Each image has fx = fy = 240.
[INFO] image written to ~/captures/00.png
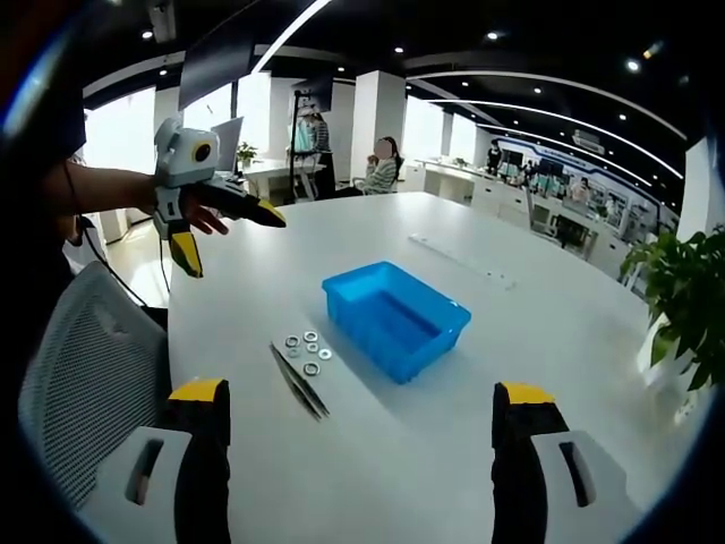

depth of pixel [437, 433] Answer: 192 mm
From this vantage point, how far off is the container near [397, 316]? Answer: 343 mm
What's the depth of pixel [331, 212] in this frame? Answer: 780 mm
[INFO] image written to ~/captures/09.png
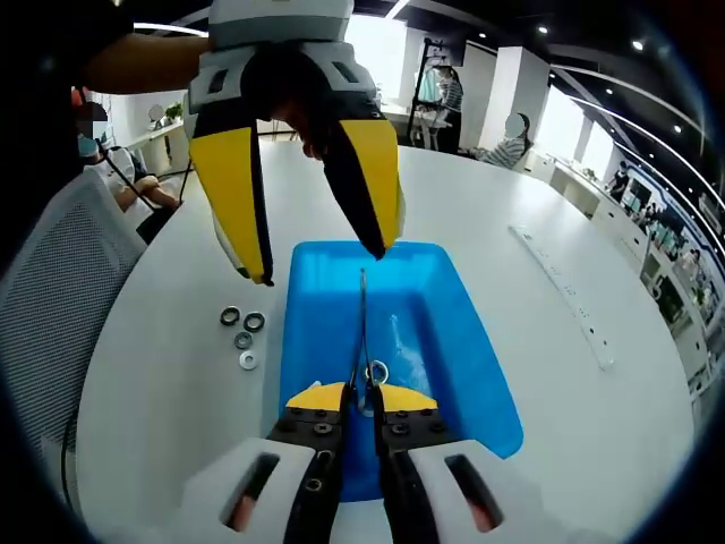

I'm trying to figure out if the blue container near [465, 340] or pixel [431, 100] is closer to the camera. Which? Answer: The blue container near [465, 340]
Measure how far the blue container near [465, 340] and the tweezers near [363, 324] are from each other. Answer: 79 mm
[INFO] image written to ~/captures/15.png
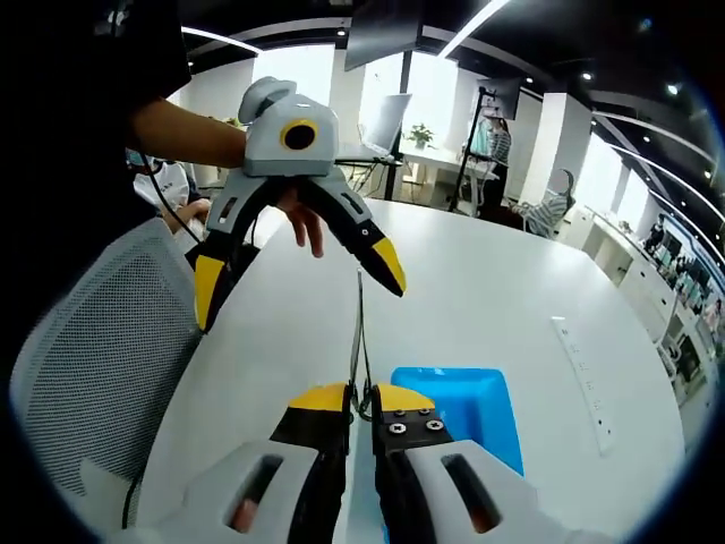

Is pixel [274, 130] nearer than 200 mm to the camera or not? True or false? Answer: True
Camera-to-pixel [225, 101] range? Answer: 2646 mm
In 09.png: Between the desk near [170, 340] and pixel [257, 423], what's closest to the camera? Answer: Pixel [257, 423]
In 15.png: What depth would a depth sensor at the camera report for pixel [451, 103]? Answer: 2971 mm
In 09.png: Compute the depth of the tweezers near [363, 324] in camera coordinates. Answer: 186 mm
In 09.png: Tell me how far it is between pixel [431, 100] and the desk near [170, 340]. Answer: 1968 mm
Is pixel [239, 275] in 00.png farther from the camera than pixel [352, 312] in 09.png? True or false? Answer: True
